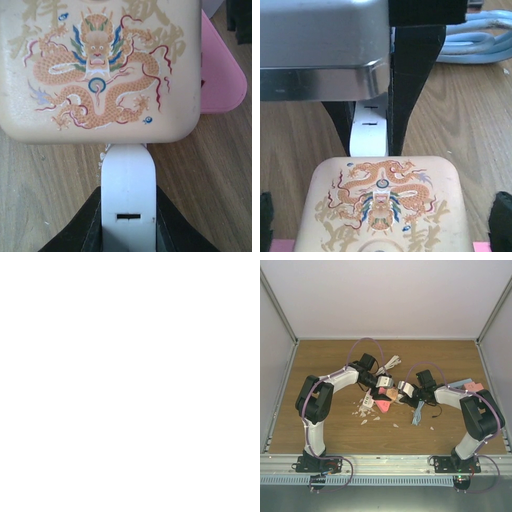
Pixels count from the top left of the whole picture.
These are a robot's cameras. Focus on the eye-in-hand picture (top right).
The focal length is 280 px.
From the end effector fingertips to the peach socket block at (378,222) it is 0.006 meters.
